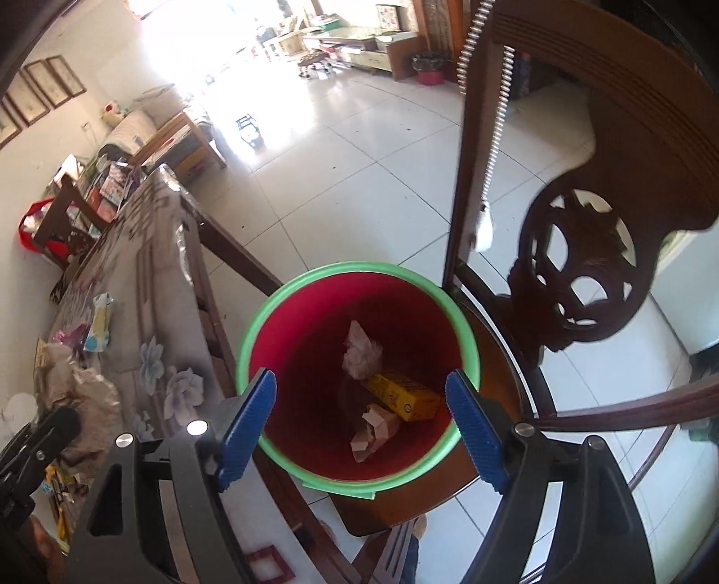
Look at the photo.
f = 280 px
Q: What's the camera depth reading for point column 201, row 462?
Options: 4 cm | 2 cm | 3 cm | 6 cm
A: 6 cm
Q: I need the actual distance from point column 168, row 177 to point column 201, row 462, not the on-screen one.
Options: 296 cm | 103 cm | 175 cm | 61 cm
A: 61 cm
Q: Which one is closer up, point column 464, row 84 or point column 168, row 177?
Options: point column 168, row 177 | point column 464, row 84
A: point column 464, row 84
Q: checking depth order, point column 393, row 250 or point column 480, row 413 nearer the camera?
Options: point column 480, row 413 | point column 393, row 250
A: point column 480, row 413
